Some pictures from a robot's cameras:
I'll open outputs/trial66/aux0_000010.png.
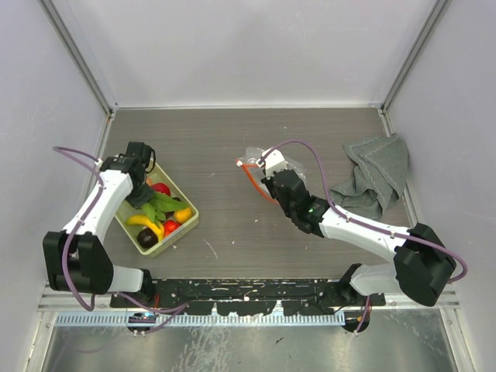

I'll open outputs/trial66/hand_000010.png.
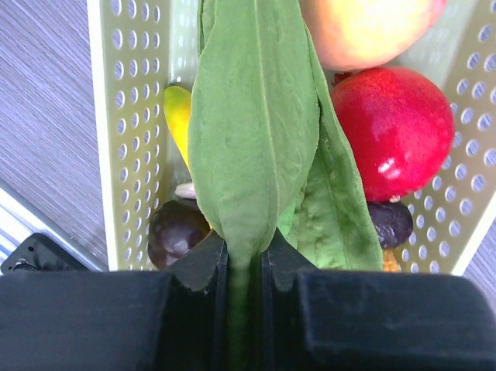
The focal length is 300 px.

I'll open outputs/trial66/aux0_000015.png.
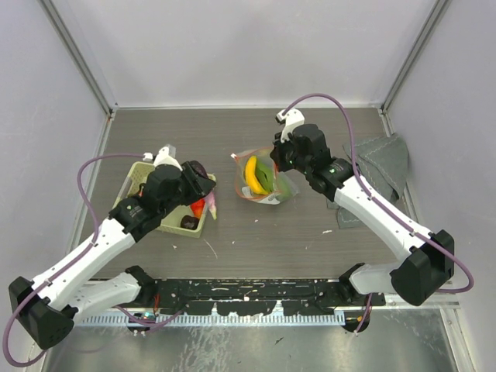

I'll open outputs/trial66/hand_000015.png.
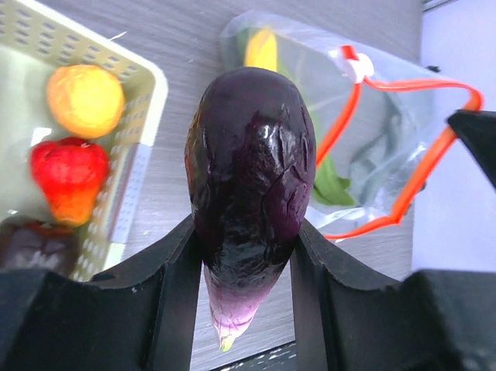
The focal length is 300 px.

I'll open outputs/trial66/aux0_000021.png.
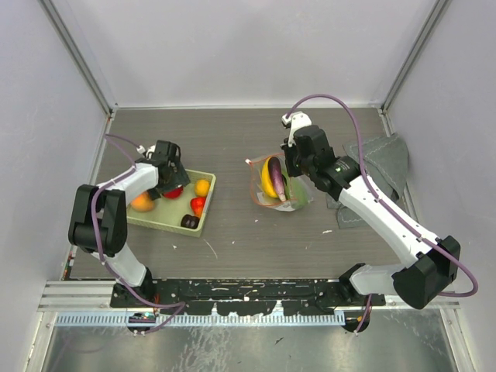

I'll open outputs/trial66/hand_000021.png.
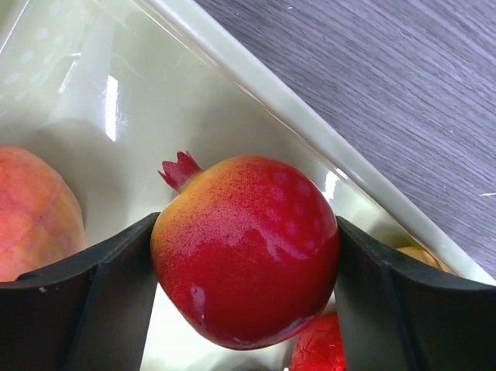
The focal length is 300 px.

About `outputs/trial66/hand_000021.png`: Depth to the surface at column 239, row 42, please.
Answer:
13.5 centimetres or so.
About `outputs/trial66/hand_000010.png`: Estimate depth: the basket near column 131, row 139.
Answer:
It's about 18.2 centimetres away.
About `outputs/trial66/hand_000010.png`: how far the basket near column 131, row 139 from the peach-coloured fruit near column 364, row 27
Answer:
Around 13.8 centimetres, point to point.
